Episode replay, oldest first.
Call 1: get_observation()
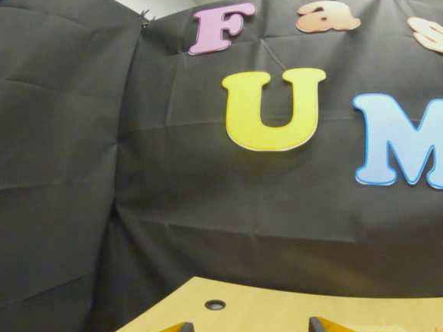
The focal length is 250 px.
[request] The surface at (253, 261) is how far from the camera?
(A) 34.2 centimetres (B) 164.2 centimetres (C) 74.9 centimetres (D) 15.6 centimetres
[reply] C
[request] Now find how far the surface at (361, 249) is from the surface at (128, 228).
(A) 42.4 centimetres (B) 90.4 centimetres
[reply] B
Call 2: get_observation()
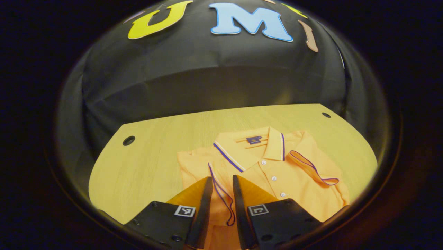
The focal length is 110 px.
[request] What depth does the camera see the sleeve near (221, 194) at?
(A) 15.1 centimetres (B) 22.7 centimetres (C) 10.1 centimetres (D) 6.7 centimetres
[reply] A
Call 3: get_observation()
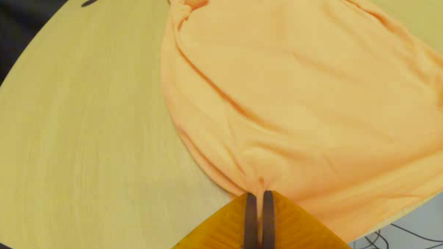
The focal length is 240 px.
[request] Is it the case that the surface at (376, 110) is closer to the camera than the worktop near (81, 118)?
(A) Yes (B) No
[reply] A
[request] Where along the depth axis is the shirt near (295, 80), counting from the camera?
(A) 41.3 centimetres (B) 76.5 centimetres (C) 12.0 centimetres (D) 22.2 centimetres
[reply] D
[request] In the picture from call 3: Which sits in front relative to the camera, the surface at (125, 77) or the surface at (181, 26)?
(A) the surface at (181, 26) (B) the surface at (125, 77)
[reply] B
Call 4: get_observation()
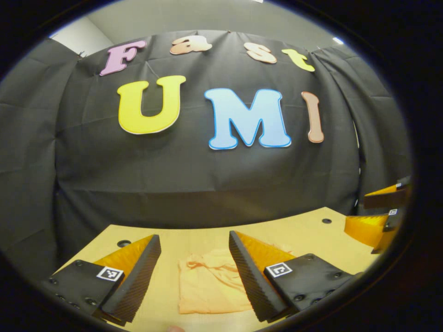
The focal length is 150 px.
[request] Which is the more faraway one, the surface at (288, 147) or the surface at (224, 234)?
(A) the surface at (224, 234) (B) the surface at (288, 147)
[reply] B
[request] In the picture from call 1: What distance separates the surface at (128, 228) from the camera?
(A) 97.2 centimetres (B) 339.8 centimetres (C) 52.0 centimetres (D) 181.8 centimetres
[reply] A
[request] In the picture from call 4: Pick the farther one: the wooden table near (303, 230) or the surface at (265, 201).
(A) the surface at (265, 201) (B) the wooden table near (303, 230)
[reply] A
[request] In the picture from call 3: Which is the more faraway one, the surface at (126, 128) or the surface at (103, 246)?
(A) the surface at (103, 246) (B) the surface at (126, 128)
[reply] B
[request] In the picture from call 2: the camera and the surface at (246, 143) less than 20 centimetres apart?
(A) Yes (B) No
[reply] B
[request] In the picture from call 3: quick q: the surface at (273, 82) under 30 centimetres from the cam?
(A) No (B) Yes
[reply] B
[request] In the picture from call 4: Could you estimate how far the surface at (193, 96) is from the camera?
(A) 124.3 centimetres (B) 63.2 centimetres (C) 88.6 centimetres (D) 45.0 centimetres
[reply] B
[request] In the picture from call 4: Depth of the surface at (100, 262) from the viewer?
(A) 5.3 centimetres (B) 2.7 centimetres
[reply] A
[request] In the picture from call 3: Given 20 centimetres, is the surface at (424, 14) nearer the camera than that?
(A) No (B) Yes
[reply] A
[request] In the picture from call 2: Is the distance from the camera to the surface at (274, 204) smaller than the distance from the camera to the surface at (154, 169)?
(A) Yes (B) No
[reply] A
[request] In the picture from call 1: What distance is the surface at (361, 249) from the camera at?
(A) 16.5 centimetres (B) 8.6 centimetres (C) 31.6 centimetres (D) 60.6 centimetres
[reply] D
